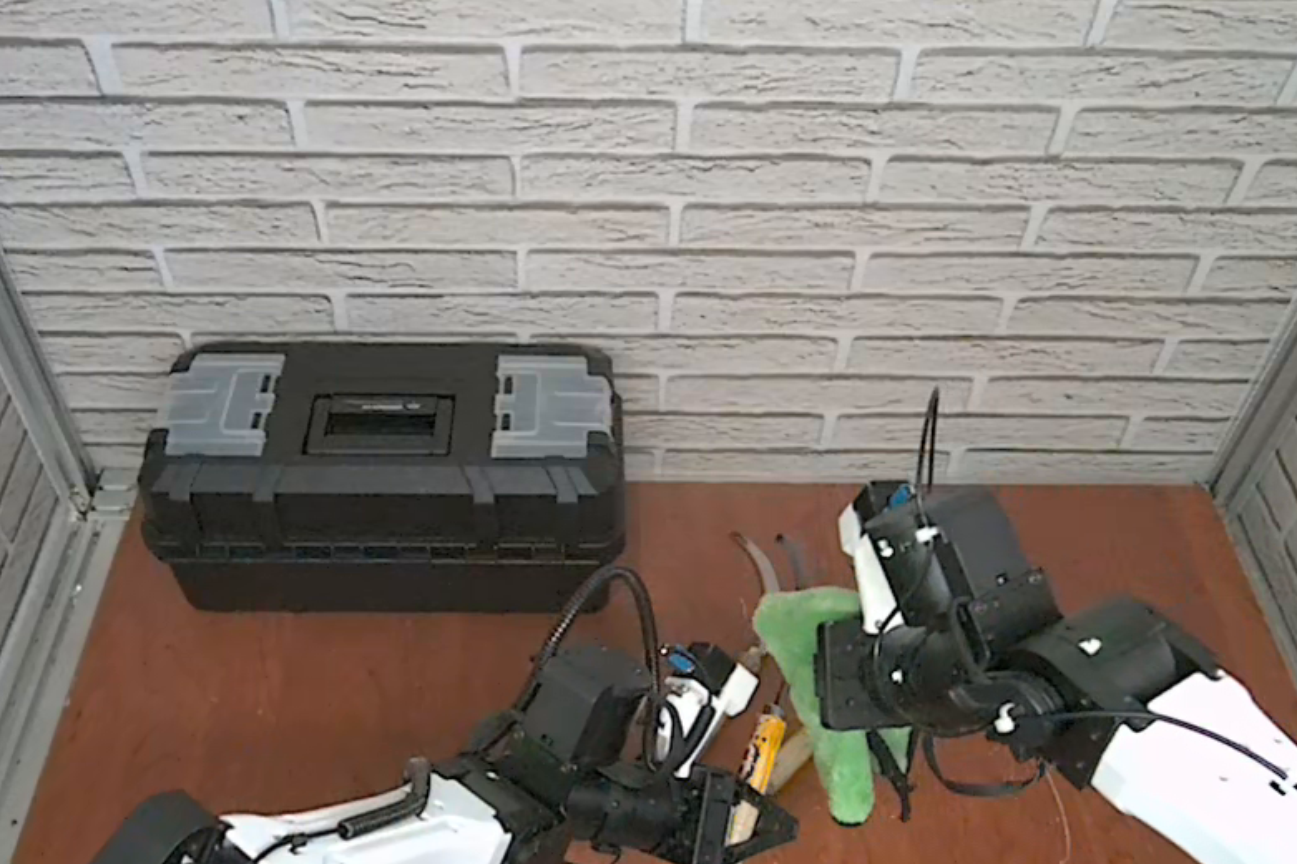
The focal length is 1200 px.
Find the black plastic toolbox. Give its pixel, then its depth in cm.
(276, 477), 99.6 cm
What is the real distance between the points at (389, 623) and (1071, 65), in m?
0.737
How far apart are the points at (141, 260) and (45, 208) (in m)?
0.085
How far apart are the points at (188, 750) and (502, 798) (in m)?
0.451
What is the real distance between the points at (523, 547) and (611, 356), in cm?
23.4
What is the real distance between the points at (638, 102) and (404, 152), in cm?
19.7
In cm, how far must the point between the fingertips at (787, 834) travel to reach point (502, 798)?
24.9
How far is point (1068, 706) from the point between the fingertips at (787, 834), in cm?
33.8
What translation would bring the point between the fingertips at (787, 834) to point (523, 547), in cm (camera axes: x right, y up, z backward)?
-19.5, 21.0, -18.4
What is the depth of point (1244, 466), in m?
1.218
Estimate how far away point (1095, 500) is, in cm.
124.5
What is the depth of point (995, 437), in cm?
124.2
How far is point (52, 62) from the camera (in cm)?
93.4
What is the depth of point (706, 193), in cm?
102.8
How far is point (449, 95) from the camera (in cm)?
96.1
